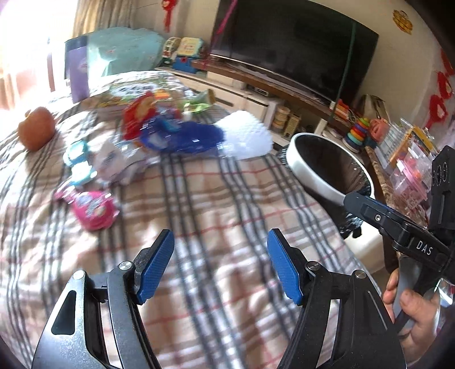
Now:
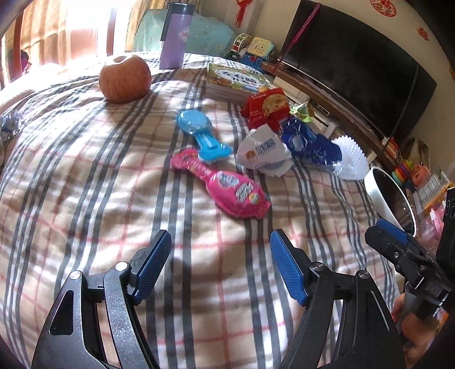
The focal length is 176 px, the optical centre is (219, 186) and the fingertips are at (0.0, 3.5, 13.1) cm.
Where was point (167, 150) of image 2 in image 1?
[56, 184]
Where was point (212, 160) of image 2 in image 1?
[80, 184]
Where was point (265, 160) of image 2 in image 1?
[114, 171]
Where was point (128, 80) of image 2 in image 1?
[34, 130]
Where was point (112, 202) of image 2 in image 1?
[25, 234]
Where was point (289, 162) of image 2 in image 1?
[131, 167]
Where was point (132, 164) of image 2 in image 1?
[35, 203]
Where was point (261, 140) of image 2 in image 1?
[105, 154]
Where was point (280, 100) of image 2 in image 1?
[150, 103]
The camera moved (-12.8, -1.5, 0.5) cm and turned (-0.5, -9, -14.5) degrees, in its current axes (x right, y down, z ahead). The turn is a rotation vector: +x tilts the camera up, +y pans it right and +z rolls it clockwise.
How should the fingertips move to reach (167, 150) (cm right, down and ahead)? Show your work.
Match in image 1: (56, 184)
Lens distortion: too large to triangulate
Estimated depth ≈ 18.6 cm
Right of the camera ≈ -5.7 cm
Down from the camera ≈ -4.0 cm
Offset = (right, down, depth) - fingertips = (-5.7, -4.0, 18.6) - (0.0, 3.5, 13.1) = (-5.7, -7.5, 5.5) cm
If I closed now, would that point be between the fingertips? no
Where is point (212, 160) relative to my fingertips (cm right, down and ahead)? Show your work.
Match in image 1: (80, 184)
Lens distortion: too large to triangulate
Estimated depth ≈ 18.0 cm
Right of the camera = (x - centre x) * depth / focal length = (212 - 219) * 18.0 / 176 = -0.7 cm
Down from the camera = (y - centre y) * depth / focal length = (160 - 186) * 18.0 / 176 = -2.7 cm
Offset = (right, down, depth) - fingertips = (-0.7, -2.7, 18.0) - (0.0, 3.5, 13.1) = (-0.7, -6.2, 4.9) cm
If I closed now, would that point be between the fingertips? no
